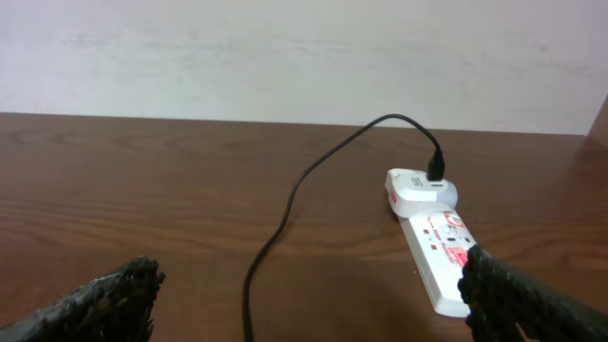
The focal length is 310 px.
Before grasping the white socket at 437,241, does the gripper need to go left? Answer yes or no.
no
Report fingertip-to-black charger at 435,168 range. Tell me briefly.
Roughly 11.2 in.
What's the forward offset of the white socket at 437,241 from the fingertips along the tool axis? Tell me briefly.
Around 7.1 in to go.
